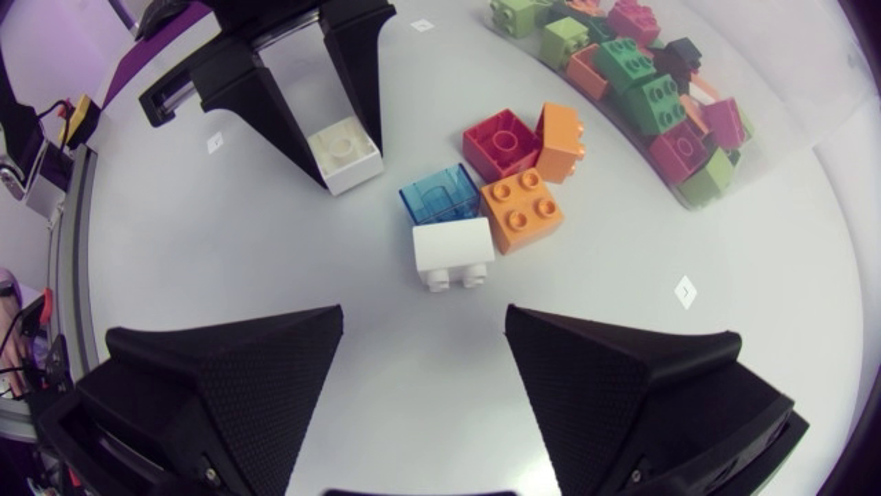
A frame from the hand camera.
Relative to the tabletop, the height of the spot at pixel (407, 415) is 0.0 cm.
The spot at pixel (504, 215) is 1.9 cm above the tabletop.
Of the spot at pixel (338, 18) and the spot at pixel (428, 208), the spot at pixel (428, 208) is lower.
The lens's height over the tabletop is 15.2 cm.
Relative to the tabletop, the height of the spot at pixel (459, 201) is 1.9 cm.
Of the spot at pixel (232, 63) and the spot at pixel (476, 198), the spot at pixel (476, 198) is lower.
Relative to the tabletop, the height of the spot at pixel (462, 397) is 0.0 cm.
